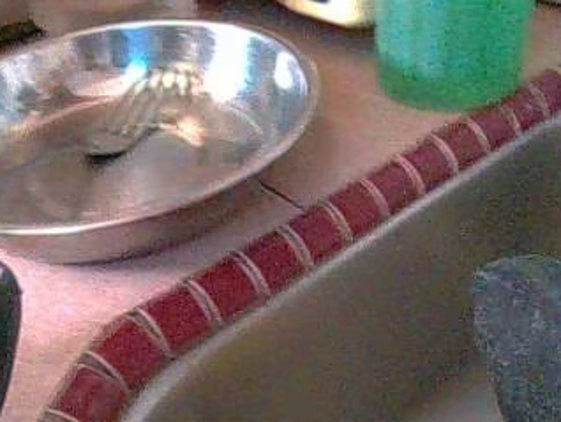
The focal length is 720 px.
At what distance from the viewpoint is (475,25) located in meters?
0.278

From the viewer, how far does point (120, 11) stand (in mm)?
363

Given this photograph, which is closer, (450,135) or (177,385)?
(177,385)

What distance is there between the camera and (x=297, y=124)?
24.4cm

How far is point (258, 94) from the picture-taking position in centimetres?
28.8

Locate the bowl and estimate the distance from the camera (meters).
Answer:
(223, 76), 0.306 meters

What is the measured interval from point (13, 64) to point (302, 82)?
0.137m

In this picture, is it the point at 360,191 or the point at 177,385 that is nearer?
the point at 177,385

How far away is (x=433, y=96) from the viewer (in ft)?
0.965

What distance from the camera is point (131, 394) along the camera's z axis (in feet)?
0.662

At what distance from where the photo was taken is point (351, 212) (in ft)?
0.844

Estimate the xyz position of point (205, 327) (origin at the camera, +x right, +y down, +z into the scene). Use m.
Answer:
(-0.024, 0.037, 0.221)

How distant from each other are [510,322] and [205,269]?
14.9cm

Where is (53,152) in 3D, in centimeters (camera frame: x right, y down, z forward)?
(-9.7, -2.5, 29.2)

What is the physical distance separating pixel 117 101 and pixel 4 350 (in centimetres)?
24.0

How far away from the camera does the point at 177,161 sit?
0.281m

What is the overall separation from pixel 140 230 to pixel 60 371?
49mm

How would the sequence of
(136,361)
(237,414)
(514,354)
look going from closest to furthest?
1. (514,354)
2. (136,361)
3. (237,414)
